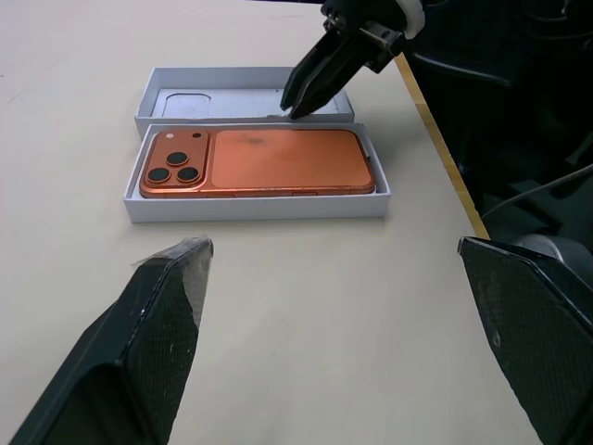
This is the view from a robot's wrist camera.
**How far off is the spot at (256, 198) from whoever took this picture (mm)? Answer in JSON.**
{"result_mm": 232}

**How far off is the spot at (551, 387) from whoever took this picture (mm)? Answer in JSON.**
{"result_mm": 66}

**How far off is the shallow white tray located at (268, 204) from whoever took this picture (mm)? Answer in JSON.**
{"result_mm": 234}

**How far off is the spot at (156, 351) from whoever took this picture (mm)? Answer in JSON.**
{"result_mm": 64}

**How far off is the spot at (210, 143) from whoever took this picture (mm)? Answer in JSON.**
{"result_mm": 270}

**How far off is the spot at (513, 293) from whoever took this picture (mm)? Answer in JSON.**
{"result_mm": 77}

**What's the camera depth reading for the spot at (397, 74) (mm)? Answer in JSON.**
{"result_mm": 401}

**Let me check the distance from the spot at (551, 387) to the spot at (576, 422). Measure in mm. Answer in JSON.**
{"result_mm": 6}

